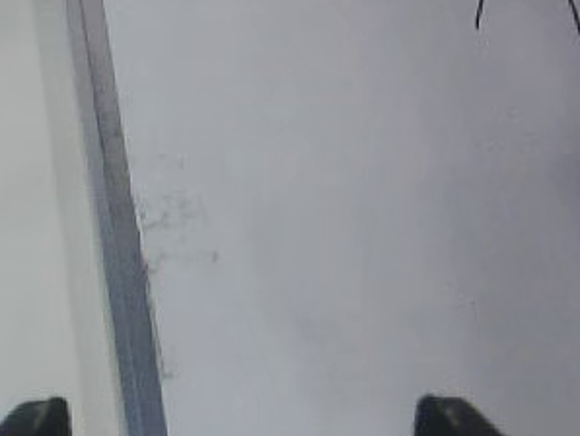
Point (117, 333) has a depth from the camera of 397 mm.
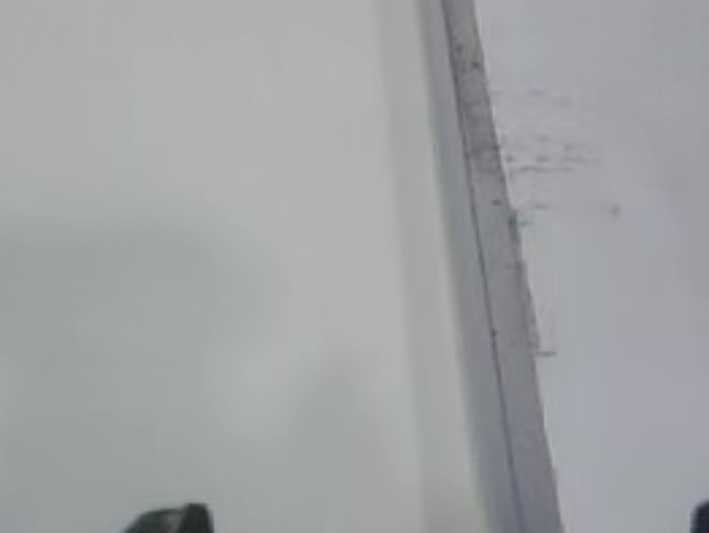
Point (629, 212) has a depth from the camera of 389 mm.
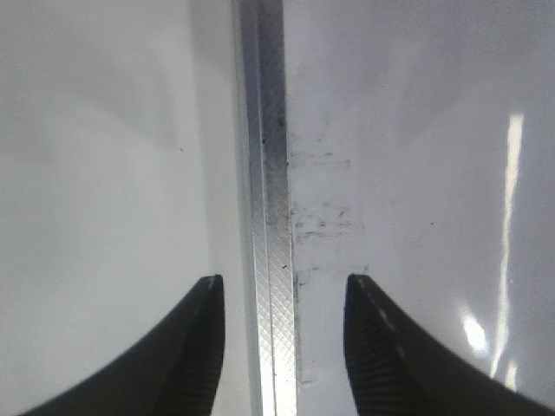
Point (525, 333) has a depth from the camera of 219 mm.
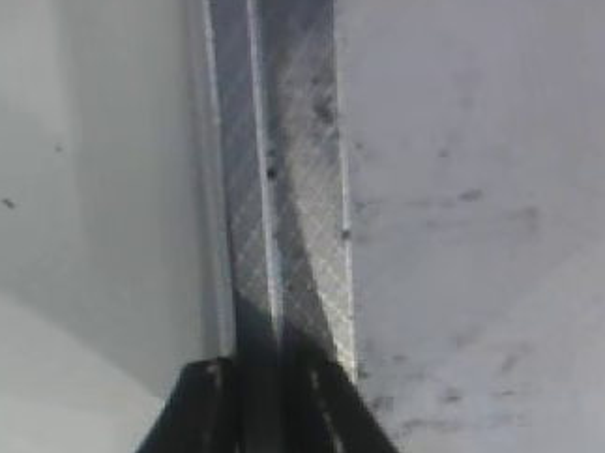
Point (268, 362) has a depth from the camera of 121 mm.
